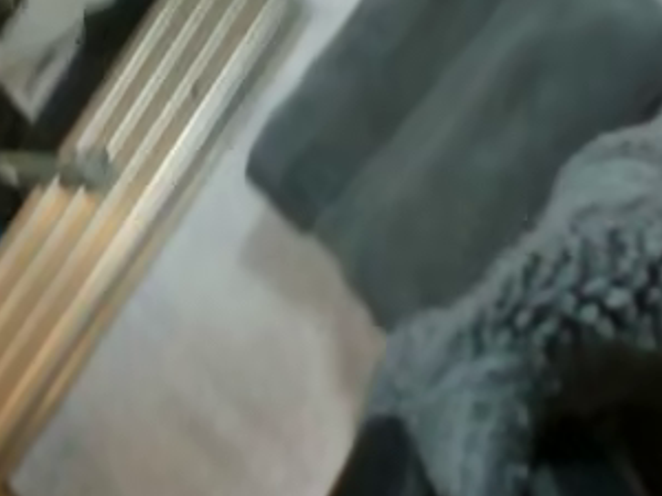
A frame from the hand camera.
Prompt: Checking: how far is the point at 519,16 from my camera right now, in metres? Just the number.
Response: 0.460

Prompt: Is the point at 462,91 less than 0.3 meters from the camera?
Response: nope

Prompt: The point at 433,135 — depth, in metres? Just the number.
Response: 0.468

Prompt: From where this photo was taken, how far away is the point at 323,455, in metres? Just the number.
Response: 0.505

Prompt: Measure how far the point at 54,450 and the point at 84,472 are from each other. (in metres) Just the number.
Response: 0.024

Prompt: the point at 65,58 further from lens than the point at 54,450
Response: yep

Prompt: Distance from the point at 433,135 to the point at 323,455, in metres? Just the number.
Response: 0.129

